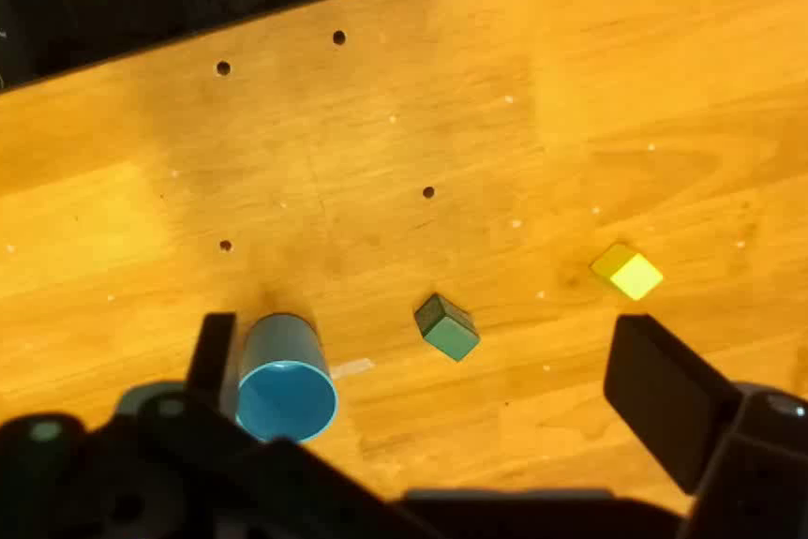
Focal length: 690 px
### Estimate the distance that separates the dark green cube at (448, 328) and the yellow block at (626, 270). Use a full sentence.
Measured in 3D, the distance from the dark green cube at (448, 328) to the yellow block at (626, 270) is 5.7 inches.

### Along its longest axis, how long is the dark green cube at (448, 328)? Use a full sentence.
Judging from the image, the dark green cube at (448, 328) is about 2.2 inches long.

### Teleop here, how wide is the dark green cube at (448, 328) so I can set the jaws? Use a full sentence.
To grasp the dark green cube at (448, 328), the gripper must open about 1.5 inches.

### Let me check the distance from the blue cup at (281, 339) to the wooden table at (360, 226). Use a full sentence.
The blue cup at (281, 339) and the wooden table at (360, 226) are 4.2 inches apart.

